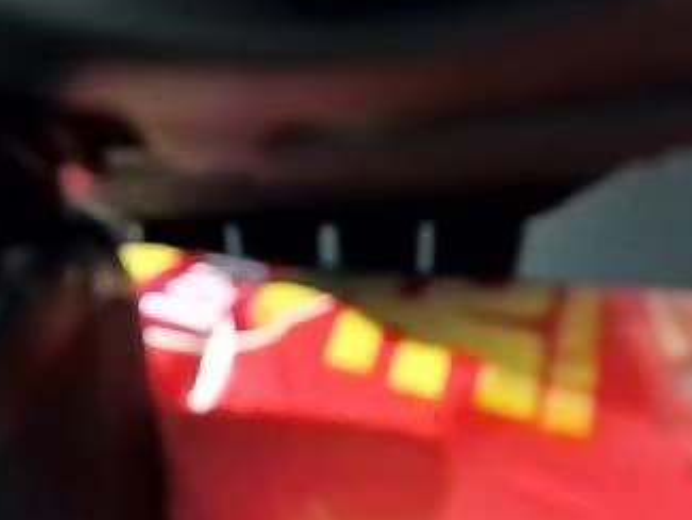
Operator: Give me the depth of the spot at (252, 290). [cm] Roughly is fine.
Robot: ~9cm
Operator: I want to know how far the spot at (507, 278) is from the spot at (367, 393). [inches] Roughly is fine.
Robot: ~1in
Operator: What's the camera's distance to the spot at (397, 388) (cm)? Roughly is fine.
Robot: ~8cm
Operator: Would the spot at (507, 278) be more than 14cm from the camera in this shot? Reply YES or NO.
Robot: NO
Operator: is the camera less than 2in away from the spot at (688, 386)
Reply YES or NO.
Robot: NO
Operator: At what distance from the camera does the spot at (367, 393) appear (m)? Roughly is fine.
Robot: ~0.08m
